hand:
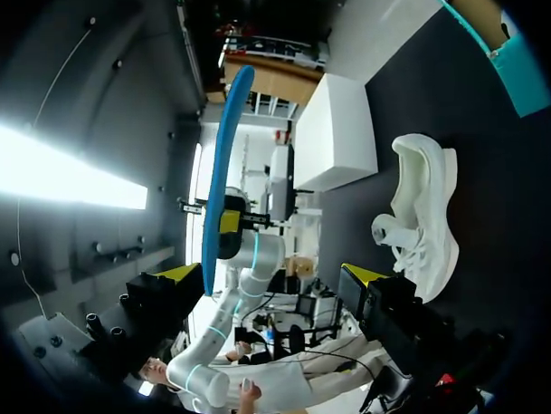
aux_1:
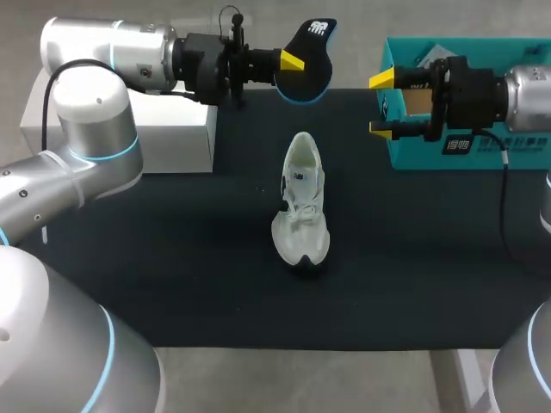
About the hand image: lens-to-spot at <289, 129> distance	4.8 meters.
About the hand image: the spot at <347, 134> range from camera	0.4 meters.
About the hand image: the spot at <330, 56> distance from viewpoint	2.4 meters.
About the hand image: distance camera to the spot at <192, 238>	4.5 meters.
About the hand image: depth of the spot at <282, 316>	2.3 meters.
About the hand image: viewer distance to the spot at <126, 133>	2.4 meters.
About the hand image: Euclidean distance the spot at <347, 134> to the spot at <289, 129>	4.7 meters.
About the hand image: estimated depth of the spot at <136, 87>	2.2 meters.
